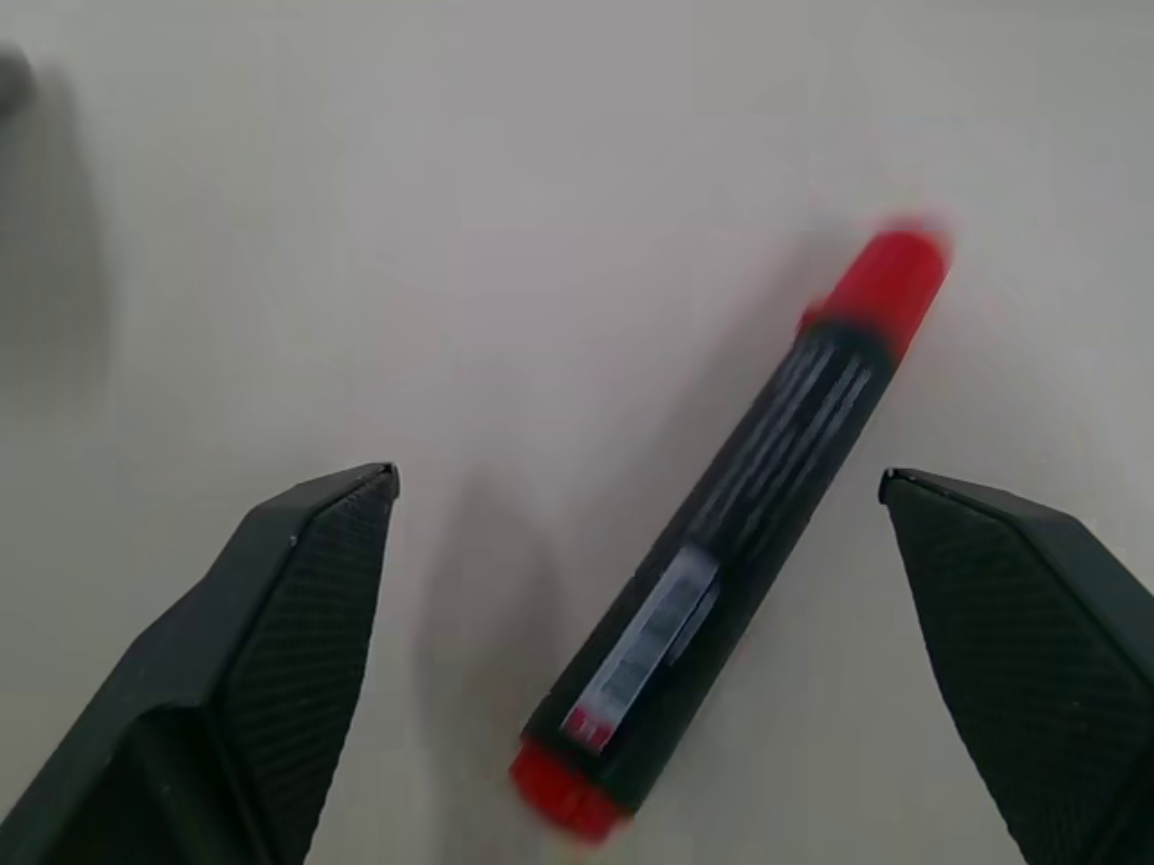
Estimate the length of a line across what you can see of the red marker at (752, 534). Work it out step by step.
Real span: about 1.8 cm
Opposite edges: (689, 495), (787, 556)
Span in pixels = sqrt((787 - 689)^2 + (556 - 495)^2) = 115 px
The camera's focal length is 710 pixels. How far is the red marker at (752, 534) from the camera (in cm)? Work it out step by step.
Distance = focal length * real span / span in pixels = 710 * 1.8 / 115 = 11.1 cm
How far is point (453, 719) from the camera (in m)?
0.109
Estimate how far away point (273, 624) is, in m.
0.063
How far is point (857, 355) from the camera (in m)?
0.121
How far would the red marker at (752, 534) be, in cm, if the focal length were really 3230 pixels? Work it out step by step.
Distance = focal length * real span / span in pixels = 3230 * 1.8 / 115 = 50.6 cm
